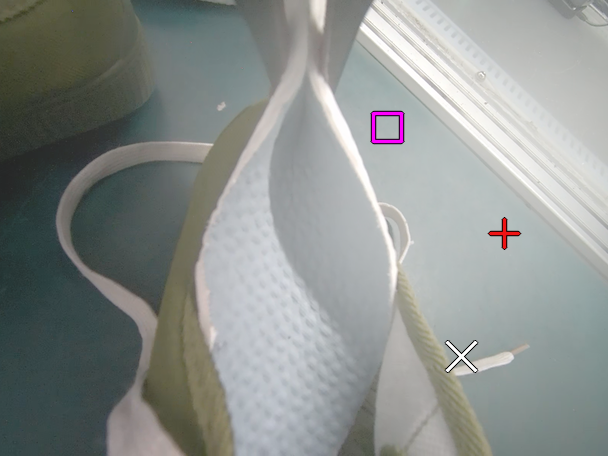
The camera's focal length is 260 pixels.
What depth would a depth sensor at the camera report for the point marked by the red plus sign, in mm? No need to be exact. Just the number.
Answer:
214
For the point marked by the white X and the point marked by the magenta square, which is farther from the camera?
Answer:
point marked by the magenta square
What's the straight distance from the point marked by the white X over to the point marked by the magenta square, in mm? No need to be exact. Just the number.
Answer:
173
